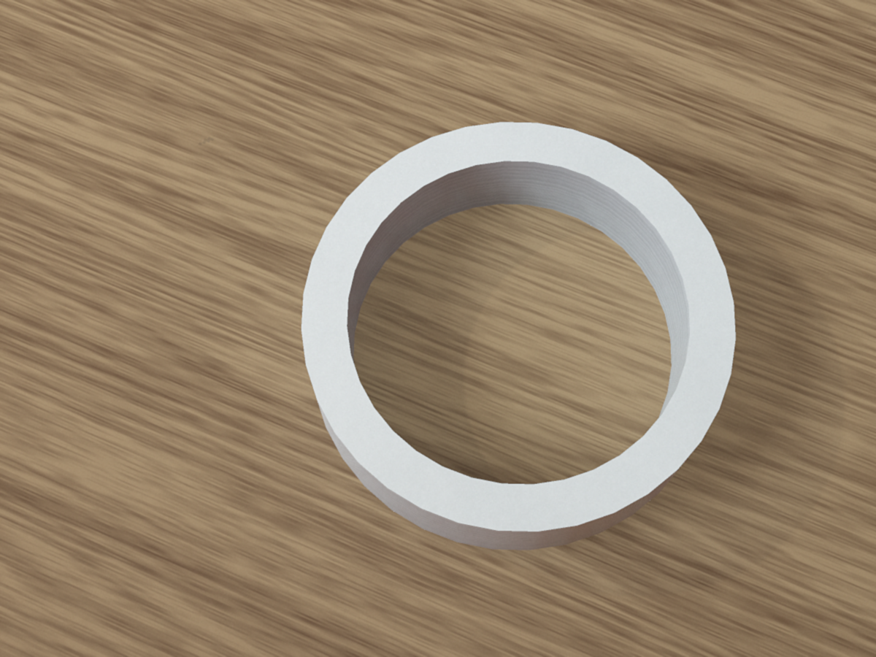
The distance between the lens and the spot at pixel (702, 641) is 0.29 m.
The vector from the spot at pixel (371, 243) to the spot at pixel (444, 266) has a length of 0.03 m.
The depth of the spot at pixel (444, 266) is 0.32 m.
